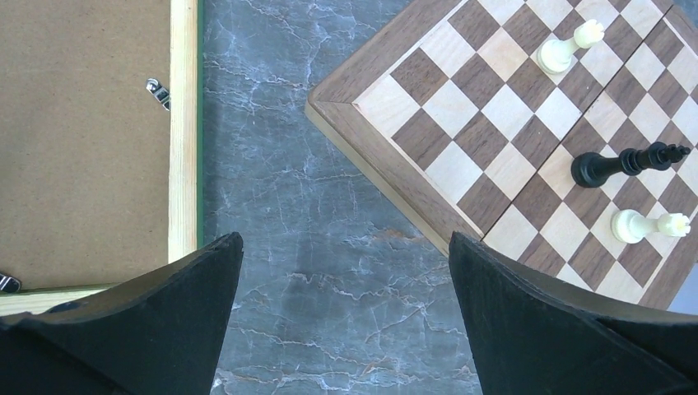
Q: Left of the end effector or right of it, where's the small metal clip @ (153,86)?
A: My answer: left.
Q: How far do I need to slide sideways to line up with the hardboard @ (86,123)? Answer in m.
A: My estimate is 0.149 metres left.
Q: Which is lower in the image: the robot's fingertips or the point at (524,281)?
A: The point at (524,281) is lower in the image.
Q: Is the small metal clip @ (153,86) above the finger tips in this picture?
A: Yes.
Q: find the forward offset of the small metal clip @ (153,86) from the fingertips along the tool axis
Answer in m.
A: That'd be 0.104 metres.
